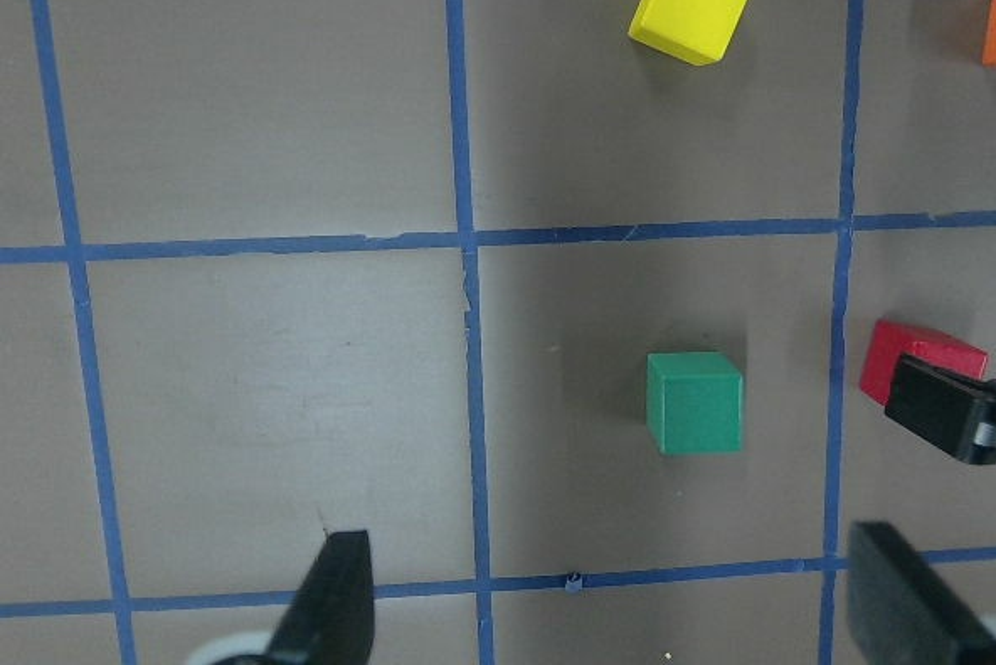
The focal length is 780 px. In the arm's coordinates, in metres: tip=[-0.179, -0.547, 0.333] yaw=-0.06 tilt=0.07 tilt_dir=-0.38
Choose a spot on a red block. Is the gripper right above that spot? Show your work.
Red block: pixel (932, 345)
Where the gripper would land: (533, 284)
Offset right in the picture ≈ 0.236 m
Offset up in the picture ≈ -0.036 m
Picture right, in the arm's axes = (cos(yaw), sin(yaw)) = (cos(-0.06), sin(-0.06)) = (0.998, -0.060)
Picture up, in the arm's axes = (-sin(yaw), cos(yaw)) = (0.060, 0.998)
Move = offset right × picture right + offset up × picture up = 0.236 × (0.998, -0.060) + (-0.036) × (0.060, 0.998) = (0.233, -0.050) m
Goal = tip + move = (-0.179, -0.547) + (0.233, -0.050) = (0.054, -0.597) m
Distance to move = √(0.233² + (-0.050)²) = 0.238 m
Lined up (within 0.02 m)? 0.238 ≥ 0.02, so no
